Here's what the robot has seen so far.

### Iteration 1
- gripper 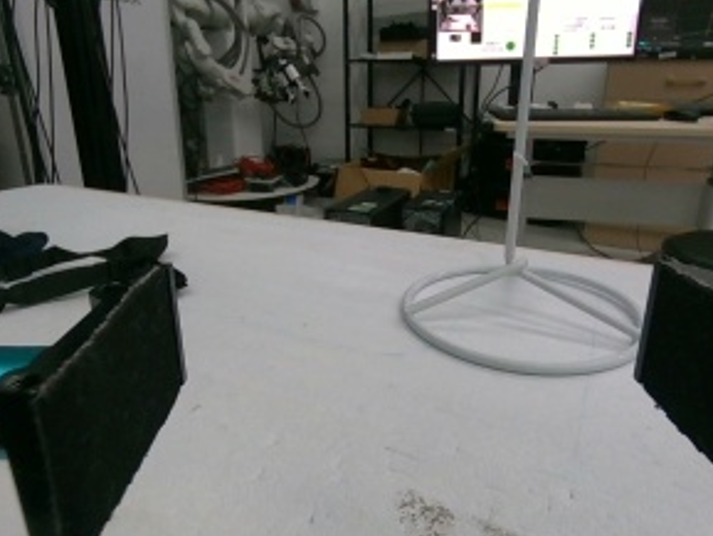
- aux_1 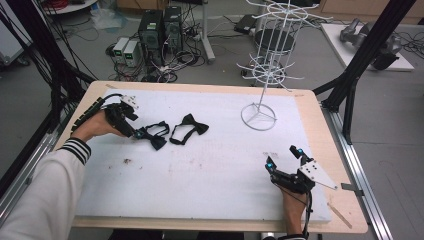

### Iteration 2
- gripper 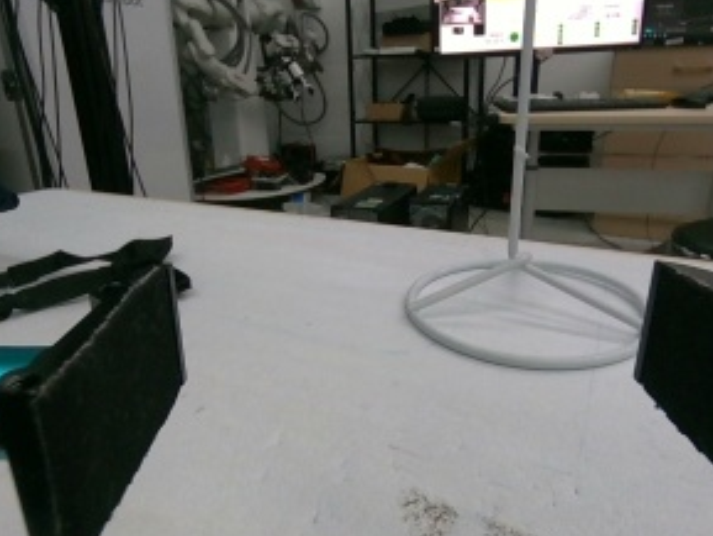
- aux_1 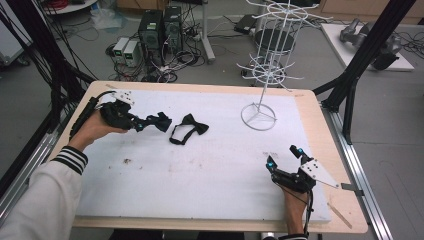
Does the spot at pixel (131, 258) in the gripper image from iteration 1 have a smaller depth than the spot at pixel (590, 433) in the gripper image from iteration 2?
No.

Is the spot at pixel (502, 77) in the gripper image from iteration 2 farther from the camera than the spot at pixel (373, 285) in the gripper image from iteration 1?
Yes.

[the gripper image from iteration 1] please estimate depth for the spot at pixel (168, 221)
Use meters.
0.51

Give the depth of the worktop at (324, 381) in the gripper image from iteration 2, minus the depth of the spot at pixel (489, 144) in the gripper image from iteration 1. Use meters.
-2.47

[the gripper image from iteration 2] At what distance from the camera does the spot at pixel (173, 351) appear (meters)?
0.10

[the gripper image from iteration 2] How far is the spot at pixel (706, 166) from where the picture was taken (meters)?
2.10

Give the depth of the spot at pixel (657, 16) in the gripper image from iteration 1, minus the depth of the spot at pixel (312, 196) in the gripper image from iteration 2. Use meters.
-1.68

